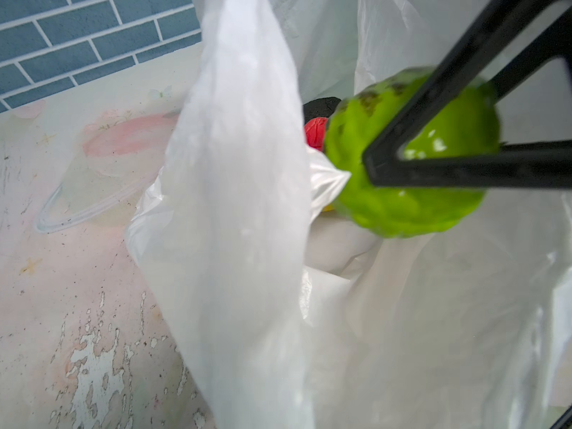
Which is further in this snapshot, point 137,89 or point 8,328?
point 137,89

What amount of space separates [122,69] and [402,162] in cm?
60.3

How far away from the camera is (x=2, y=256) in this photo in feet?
0.83

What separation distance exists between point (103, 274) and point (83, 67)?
0.42m

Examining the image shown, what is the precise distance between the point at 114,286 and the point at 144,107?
295 mm

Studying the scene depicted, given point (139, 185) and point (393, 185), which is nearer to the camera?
point (393, 185)

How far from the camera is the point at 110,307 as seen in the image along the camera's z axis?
234mm

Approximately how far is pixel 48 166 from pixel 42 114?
128 millimetres

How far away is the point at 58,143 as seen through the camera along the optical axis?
0.35 m

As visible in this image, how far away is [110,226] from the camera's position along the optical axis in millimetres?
282

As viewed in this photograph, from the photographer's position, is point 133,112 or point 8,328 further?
point 133,112

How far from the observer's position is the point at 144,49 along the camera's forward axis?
48.3 centimetres

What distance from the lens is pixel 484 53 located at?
2.68 inches

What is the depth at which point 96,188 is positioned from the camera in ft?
1.02

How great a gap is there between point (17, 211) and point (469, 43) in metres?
0.47

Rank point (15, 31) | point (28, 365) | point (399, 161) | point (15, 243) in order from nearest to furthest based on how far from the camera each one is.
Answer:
point (399, 161)
point (28, 365)
point (15, 243)
point (15, 31)

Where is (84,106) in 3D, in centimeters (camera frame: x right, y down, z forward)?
(-35.4, -17.7, 39.6)

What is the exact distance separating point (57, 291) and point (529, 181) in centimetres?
37.2

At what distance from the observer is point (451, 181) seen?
7.8cm

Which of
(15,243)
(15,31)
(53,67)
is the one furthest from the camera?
(53,67)

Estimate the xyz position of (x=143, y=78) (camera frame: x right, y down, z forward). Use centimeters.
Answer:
(-26.9, -23.8, 44.2)

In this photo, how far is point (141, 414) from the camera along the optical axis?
0.19 m

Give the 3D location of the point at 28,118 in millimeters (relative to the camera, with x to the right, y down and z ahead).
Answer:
(-445, -157, 377)
